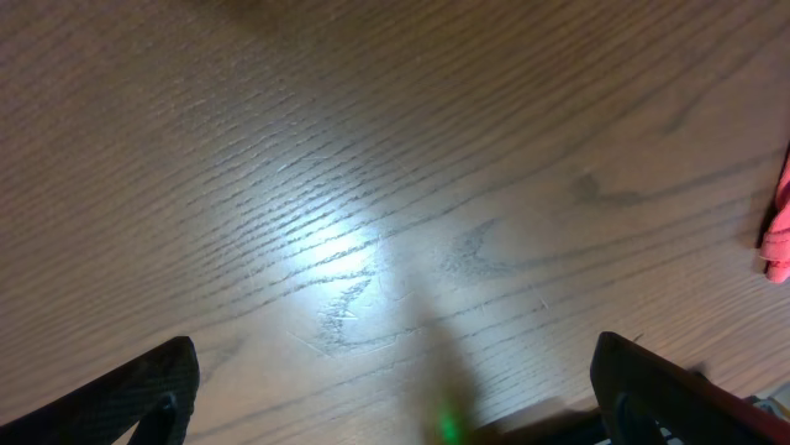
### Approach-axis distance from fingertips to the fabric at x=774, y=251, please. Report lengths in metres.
0.145 m forward.

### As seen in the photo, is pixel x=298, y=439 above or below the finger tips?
Pixel x=298, y=439 appears below the finger tips in the photo.

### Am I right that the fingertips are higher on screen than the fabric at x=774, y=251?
No.

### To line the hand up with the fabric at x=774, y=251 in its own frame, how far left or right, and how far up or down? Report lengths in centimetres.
Go 23.5 cm right and 4.8 cm down.

